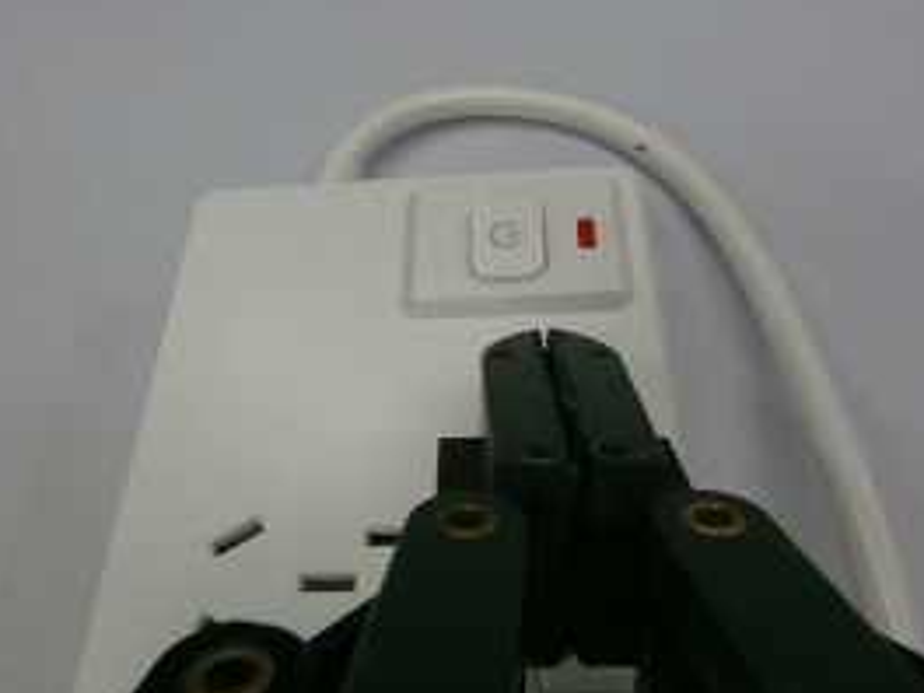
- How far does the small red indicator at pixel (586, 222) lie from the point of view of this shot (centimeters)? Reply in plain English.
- The range from the camera to the small red indicator at pixel (586, 222) is 13 centimeters.
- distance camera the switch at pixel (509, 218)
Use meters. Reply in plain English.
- Measured from the camera, the switch at pixel (509, 218) is 0.13 meters away.
